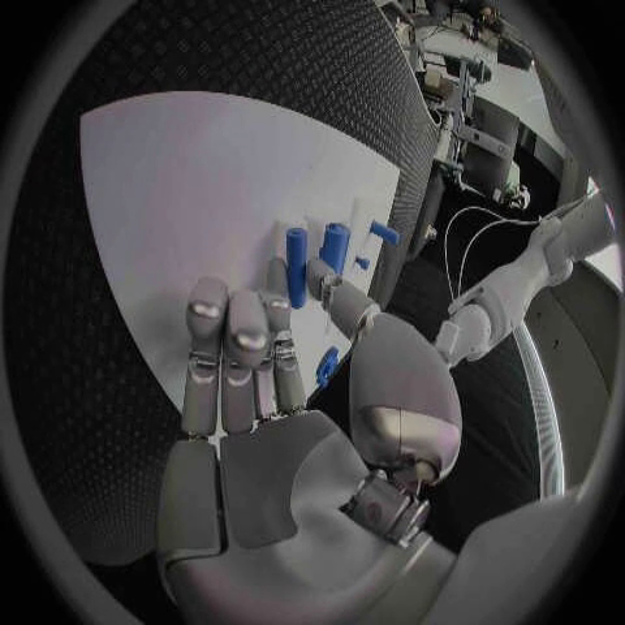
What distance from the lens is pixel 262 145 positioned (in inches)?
3.36

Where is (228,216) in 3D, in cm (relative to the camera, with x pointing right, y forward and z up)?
(-4.8, 9.2, 4.5)

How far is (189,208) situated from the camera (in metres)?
0.07

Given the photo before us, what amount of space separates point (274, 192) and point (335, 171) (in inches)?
2.76

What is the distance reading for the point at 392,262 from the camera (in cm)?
48.7

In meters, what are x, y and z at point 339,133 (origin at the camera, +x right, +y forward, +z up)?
(0.028, 0.122, 0.126)

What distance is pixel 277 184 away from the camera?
10.7 cm

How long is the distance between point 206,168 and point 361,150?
0.16 meters

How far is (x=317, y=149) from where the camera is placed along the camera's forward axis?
0.377 feet

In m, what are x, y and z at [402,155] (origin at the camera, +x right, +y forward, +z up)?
(0.176, 0.246, 0.232)

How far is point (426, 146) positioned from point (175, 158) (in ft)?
1.85

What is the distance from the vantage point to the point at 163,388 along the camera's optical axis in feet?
0.33

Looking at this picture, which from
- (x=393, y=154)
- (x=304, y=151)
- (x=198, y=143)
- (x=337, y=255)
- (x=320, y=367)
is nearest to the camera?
(x=198, y=143)

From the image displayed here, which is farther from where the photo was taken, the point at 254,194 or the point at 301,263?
the point at 301,263

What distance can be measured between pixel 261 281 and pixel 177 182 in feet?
0.27

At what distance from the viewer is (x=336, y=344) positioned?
360mm

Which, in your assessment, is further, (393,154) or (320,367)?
(320,367)

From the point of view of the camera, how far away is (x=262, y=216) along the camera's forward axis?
11.0 centimetres

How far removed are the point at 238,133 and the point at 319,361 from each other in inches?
11.72

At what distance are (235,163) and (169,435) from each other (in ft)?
0.63

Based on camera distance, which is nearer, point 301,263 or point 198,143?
point 198,143

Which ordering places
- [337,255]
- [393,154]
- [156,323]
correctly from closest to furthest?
[156,323] < [337,255] < [393,154]

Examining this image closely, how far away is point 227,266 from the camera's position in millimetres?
106
